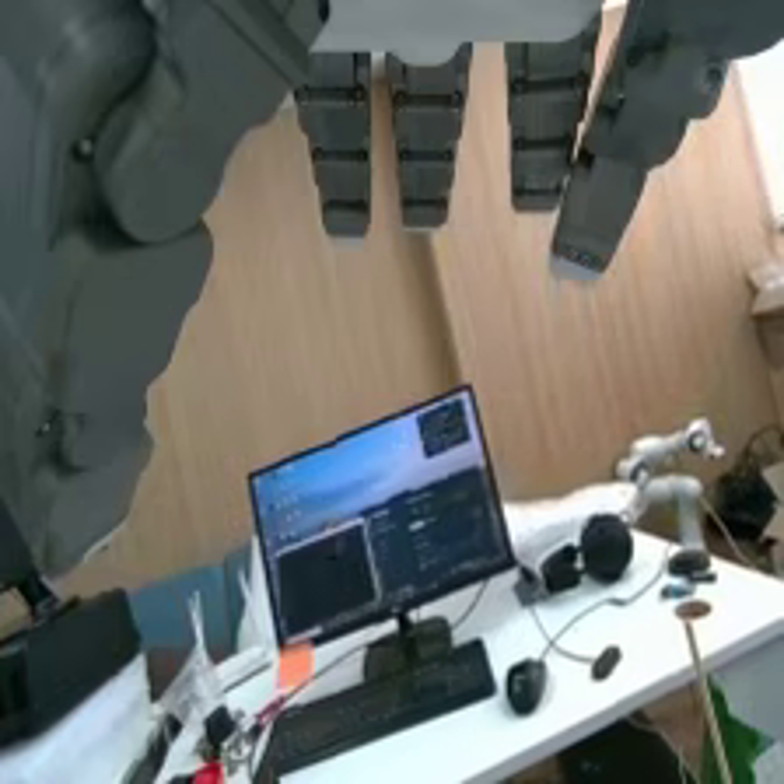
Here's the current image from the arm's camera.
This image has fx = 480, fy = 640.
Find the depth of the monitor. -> 1.077 m
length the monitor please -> 0.531 m
